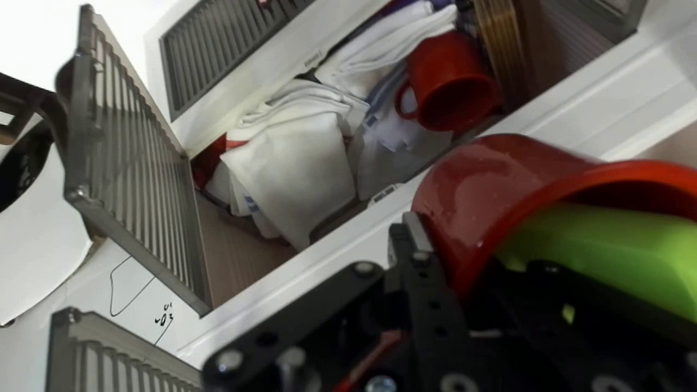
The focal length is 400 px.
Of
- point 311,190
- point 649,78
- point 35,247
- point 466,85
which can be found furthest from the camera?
point 35,247

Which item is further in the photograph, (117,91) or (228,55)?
(228,55)

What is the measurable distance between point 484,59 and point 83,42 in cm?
35.1

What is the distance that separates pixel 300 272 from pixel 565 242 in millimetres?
225

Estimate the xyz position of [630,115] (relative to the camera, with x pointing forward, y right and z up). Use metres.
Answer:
(0.235, 0.165, 0.048)

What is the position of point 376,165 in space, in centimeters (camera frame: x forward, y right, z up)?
(56.4, 3.9, 4.4)

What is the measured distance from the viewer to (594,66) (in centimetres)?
25.5

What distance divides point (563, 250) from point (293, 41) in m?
0.387

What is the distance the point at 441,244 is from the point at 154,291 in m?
0.886

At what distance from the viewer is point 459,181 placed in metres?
0.141

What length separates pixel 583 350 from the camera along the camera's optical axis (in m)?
0.081

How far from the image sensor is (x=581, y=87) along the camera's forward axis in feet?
0.835

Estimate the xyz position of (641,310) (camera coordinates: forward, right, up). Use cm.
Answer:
(10.3, 7.5, -2.9)

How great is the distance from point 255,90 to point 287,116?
0.046 m

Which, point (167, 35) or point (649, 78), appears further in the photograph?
point (167, 35)

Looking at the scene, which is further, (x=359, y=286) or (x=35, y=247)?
(x=35, y=247)

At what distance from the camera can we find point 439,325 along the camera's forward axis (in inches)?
3.58

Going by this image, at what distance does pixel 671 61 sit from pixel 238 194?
1.374 ft

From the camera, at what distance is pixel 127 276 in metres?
0.942

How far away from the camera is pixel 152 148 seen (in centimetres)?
37.0

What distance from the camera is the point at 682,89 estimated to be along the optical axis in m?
0.226

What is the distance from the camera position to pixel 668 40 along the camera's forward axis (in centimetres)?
23.9

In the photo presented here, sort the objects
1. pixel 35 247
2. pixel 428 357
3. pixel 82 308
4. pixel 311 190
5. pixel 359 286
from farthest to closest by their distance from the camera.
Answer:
pixel 35 247
pixel 82 308
pixel 311 190
pixel 359 286
pixel 428 357
